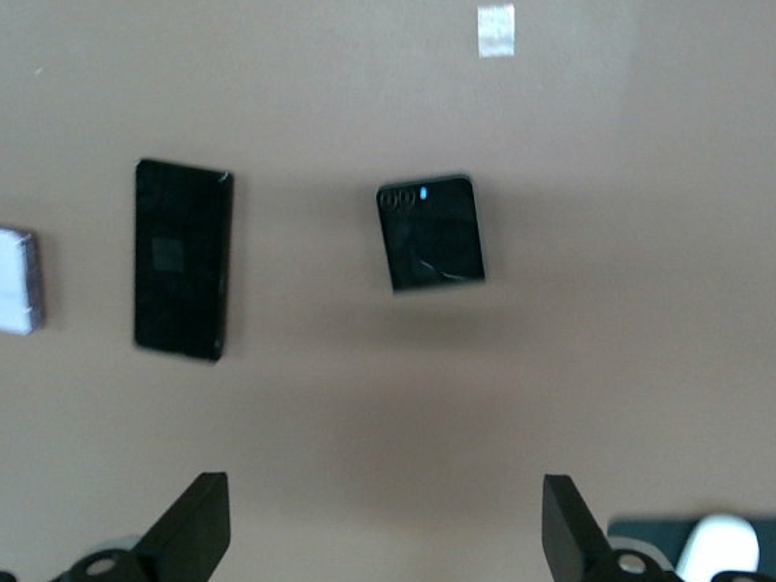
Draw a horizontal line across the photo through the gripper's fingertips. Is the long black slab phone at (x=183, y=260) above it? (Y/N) Y.
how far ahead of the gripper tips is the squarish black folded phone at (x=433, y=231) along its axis Something like 23.8 cm.
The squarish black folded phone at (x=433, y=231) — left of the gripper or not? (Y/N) N.
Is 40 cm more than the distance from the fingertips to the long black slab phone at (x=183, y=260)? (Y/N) Y.
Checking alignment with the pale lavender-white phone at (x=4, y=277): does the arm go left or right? I'd say left.
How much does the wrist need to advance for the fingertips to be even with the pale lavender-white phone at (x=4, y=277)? Still 25.8 cm.
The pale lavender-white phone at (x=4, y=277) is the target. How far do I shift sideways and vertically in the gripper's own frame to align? Go 32.0 cm to the left and 4.6 cm up.
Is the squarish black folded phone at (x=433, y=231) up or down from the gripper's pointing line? You'd move up.
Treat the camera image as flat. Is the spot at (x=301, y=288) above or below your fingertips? In the camera image, the spot at (x=301, y=288) is above the fingertips.
